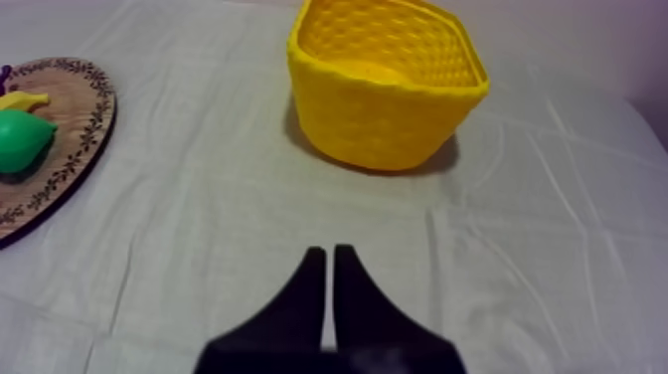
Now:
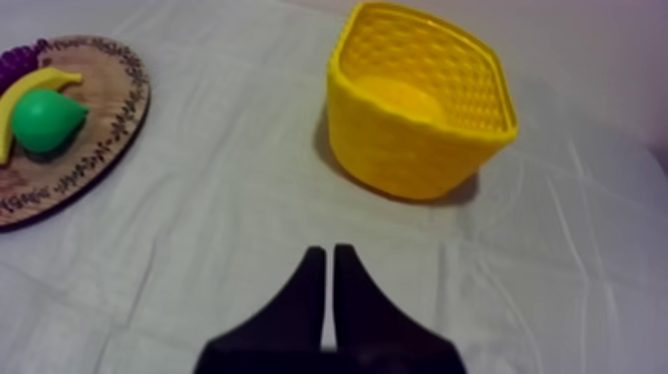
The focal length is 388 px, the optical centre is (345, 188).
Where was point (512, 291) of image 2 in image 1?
[509, 252]
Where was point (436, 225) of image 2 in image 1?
[420, 194]
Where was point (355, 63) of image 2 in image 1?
[318, 48]
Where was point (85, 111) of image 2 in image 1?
[54, 129]
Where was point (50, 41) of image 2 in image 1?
[15, 68]
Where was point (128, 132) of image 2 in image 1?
[97, 142]
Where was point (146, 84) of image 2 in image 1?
[112, 94]
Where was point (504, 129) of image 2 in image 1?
[475, 85]
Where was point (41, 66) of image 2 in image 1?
[8, 92]
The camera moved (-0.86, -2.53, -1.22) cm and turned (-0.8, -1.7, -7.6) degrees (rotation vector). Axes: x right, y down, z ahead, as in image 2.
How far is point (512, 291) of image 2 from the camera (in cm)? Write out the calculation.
Same point in image 1: (509, 252)
Lens distortion: too large to triangulate
Estimated depth ≈ 33.9 cm
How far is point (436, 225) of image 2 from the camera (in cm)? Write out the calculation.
Same point in image 1: (420, 194)
Lens distortion: small
Corrected for the turn = (420, 194) rotated by (0.8, 1.7, 7.6) degrees = (431, 199)
Parallax in y = 199 - 225 = -26 px
Pixels from centre = 199 - 188 = 11 px
Depth = (focal length · move down - pixels from centre · move ahead) / parallax = (388 · (-2.53) - 11 · (-1.22)) / (-26) = (-981.64 - (-13.42)) / (-26) = -968.22 / (-26) = 37.2 cm
